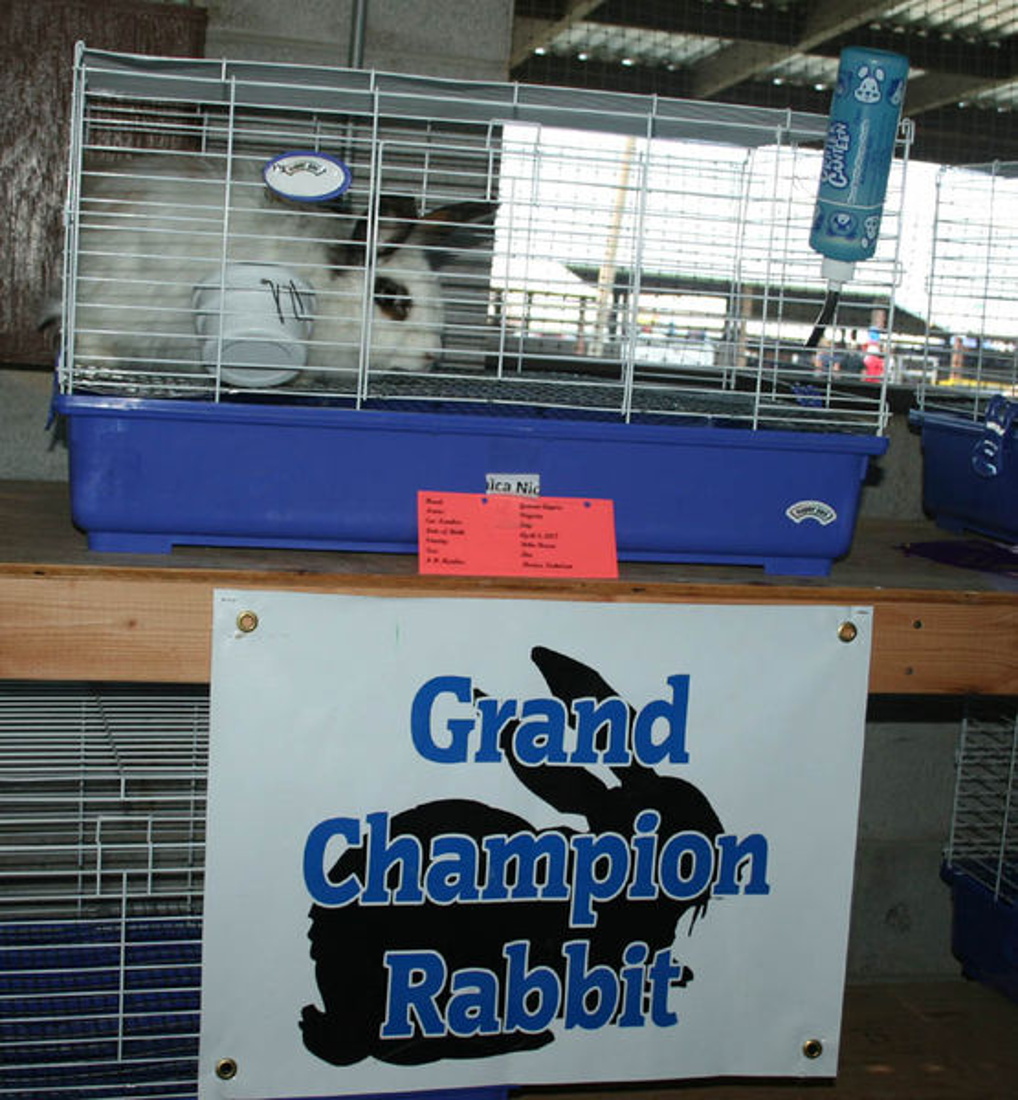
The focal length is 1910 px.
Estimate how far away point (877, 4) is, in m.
2.375
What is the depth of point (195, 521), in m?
1.716
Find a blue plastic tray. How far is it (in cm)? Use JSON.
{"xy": [409, 453], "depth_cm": 172.2}
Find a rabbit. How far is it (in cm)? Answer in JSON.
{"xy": [261, 228], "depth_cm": 188.6}
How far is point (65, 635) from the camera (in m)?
1.649
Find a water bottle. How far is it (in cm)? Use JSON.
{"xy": [857, 158], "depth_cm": 173.8}
